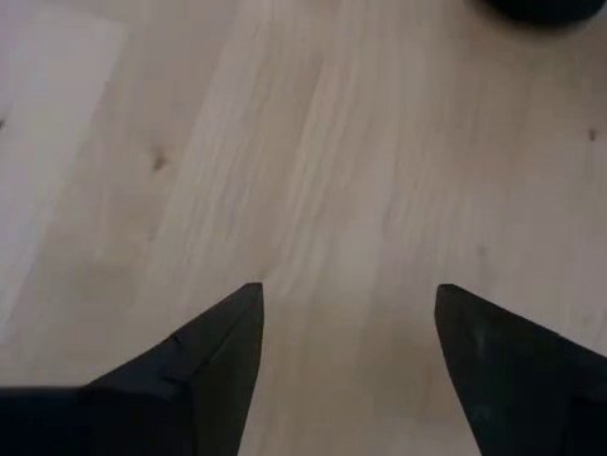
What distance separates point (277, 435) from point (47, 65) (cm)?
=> 18.0 centimeters.
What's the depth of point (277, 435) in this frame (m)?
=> 0.144 meters.
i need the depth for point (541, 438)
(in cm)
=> 6.4 centimeters.
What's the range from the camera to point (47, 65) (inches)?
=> 7.1 inches.
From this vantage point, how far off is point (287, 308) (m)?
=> 0.153 meters.
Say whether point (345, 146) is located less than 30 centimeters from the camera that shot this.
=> Yes.
